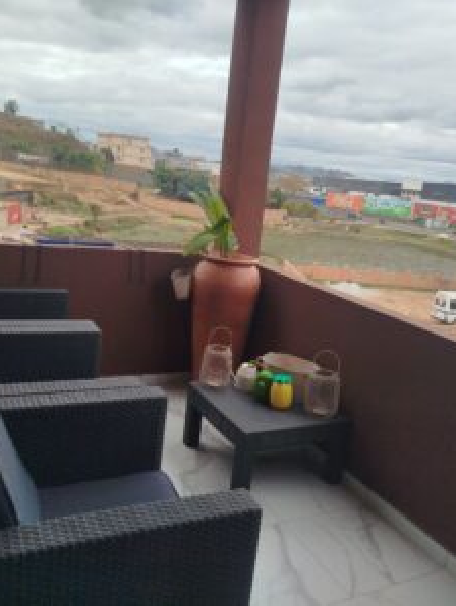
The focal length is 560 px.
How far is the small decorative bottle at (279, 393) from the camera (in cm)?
265.5
